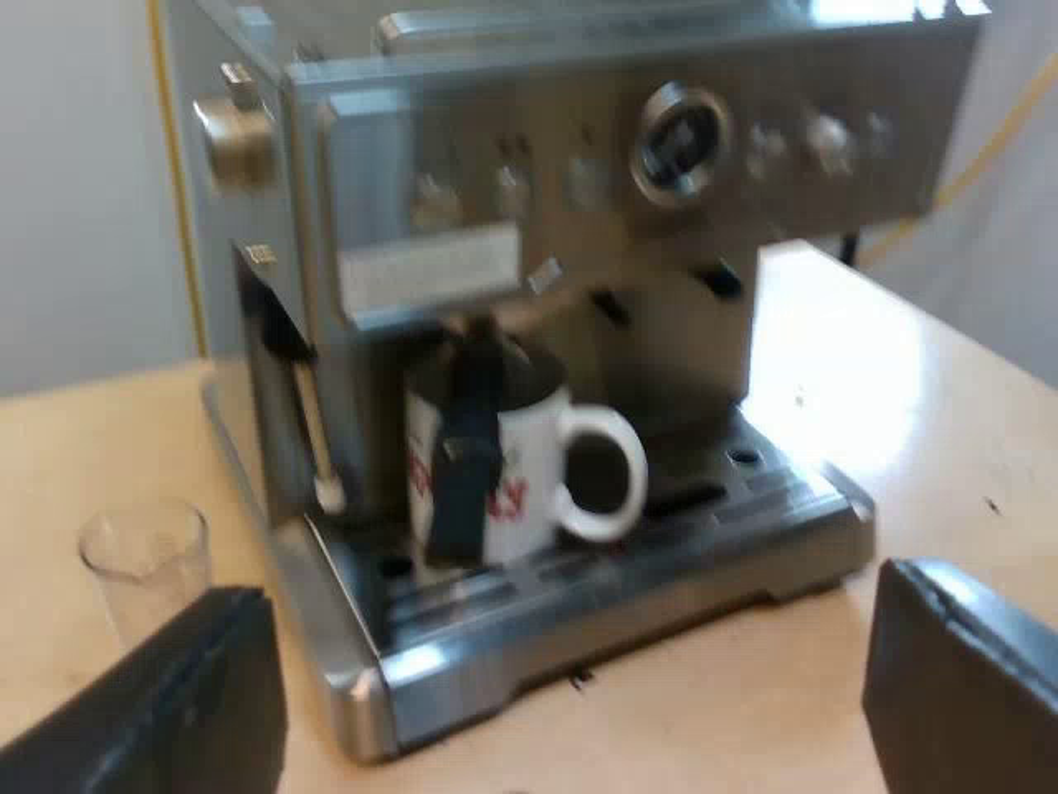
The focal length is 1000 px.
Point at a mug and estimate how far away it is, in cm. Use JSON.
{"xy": [531, 503], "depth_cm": 49.3}
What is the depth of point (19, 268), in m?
0.951
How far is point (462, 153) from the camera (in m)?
0.348
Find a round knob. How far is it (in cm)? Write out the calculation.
Location: (829, 136)
Opposite edges: (815, 155), (851, 134)
Span in pixels = √((851 - 815)² + (155 - 134)²) = 42 px
Physical span ≈ 1.8 cm
Depth = focal length · physical span / span in pixels = 1000 · 1.8 / 42 = 42.9 cm
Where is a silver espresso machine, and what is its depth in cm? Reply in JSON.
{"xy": [567, 169], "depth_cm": 37.3}
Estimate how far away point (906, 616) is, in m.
0.108
